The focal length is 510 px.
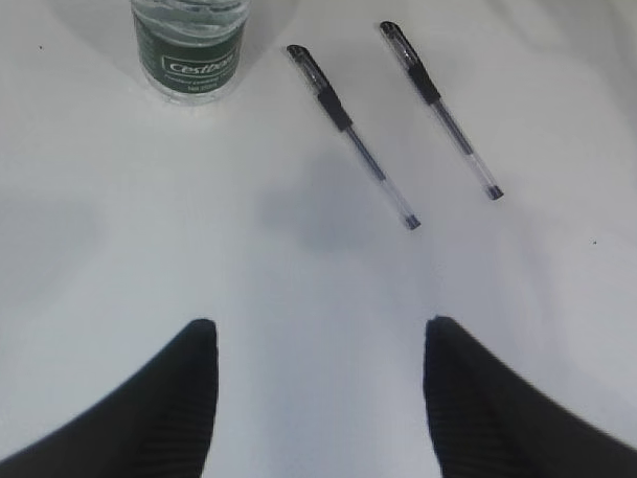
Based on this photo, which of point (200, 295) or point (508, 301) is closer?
point (200, 295)

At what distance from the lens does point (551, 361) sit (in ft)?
1.17

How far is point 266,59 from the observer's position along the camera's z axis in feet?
1.14

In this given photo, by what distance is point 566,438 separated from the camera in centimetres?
7.3

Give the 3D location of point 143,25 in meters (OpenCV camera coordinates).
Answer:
(-0.086, -0.106, 0.252)

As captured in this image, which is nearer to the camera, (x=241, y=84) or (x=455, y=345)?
(x=455, y=345)

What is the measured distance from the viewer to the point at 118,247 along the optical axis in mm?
305

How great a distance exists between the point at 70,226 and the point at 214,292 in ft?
0.30

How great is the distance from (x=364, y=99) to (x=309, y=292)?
0.461 feet

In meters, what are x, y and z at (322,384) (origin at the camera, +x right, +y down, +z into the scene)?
(0.003, 0.089, 0.319)

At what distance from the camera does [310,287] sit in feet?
1.07

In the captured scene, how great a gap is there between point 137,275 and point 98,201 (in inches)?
1.98

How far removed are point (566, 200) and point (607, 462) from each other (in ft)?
1.16

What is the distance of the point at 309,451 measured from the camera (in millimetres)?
311

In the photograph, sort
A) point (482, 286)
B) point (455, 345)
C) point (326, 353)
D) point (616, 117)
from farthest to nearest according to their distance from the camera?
1. point (616, 117)
2. point (482, 286)
3. point (326, 353)
4. point (455, 345)

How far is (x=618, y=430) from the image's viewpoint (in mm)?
361

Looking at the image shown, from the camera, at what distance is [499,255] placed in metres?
0.36

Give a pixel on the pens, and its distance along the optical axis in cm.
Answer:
[349,132], 34.9 cm
